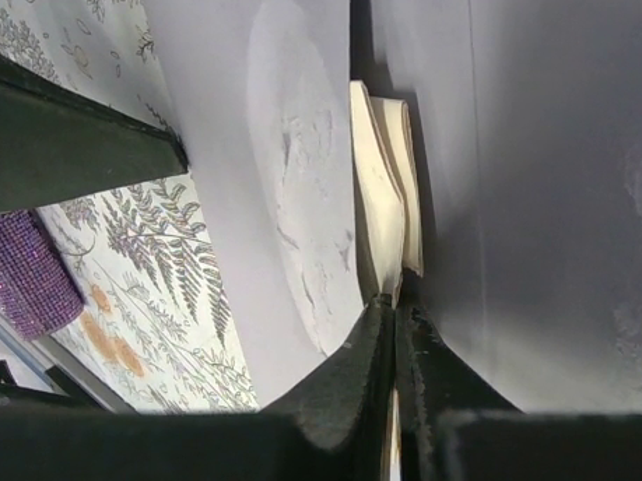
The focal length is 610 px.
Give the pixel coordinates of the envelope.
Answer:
(555, 143)

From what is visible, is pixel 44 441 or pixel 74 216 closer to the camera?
pixel 44 441

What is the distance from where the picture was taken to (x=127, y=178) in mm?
201

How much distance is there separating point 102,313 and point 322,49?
27.0cm

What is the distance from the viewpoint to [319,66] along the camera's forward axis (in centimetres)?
13.4

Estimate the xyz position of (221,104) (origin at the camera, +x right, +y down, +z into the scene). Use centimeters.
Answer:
(-2.7, -3.7, 17.0)

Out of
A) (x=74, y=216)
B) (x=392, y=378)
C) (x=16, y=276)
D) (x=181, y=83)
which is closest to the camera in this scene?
(x=392, y=378)

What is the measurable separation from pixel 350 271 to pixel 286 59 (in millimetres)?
55

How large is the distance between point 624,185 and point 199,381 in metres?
0.24

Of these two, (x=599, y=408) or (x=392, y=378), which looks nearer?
(x=392, y=378)

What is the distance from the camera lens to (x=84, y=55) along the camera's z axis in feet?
0.72

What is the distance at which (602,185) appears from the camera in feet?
0.32

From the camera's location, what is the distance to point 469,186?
0.12 m

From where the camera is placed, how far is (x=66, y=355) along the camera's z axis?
0.50 m

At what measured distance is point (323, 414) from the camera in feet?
0.26

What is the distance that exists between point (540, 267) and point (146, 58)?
135 mm

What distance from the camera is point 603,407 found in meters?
0.12

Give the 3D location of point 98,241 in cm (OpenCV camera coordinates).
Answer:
(-10.4, 0.0, 30.2)

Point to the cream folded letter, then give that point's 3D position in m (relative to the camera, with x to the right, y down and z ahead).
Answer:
(382, 192), at (0.014, -0.011, 0.132)
